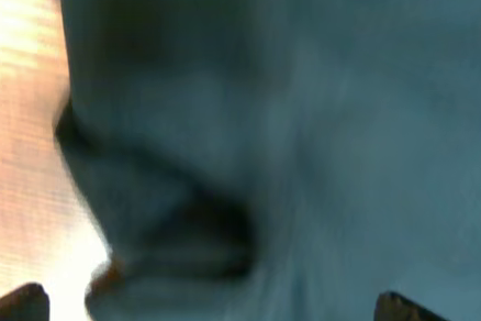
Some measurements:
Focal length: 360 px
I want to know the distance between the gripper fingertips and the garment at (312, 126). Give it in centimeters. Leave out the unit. 11
